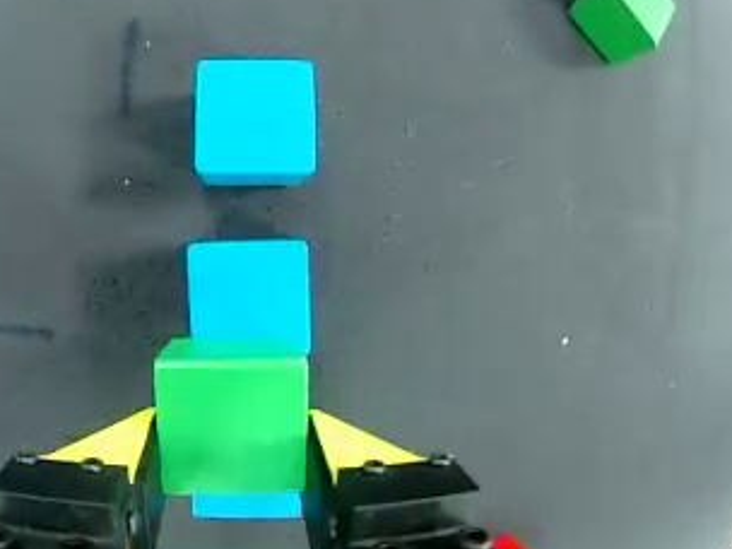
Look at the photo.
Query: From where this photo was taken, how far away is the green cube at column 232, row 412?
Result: 9.2cm.
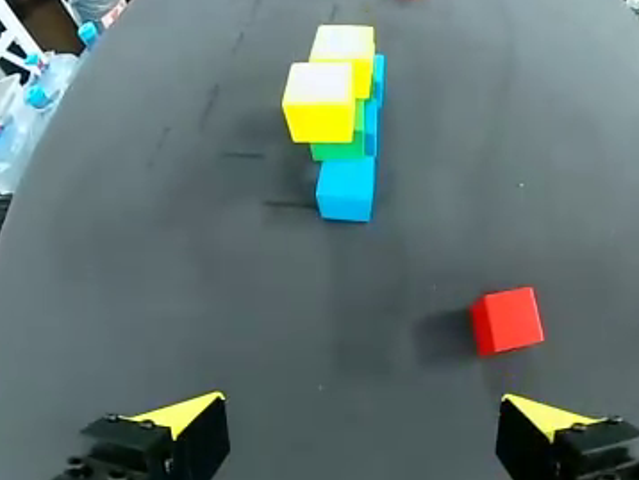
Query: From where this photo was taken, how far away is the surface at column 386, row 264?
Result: 22.2cm.
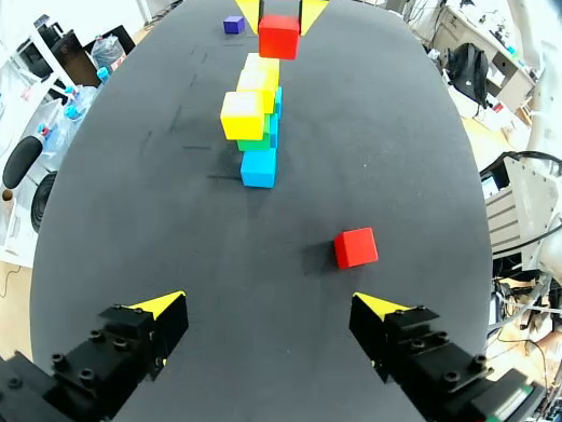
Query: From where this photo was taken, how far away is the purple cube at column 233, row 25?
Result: 31.7cm.
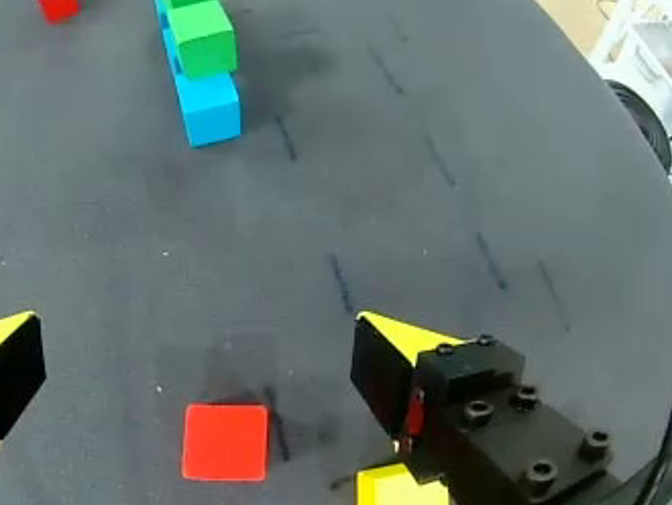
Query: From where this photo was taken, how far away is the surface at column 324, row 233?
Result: 21.7cm.
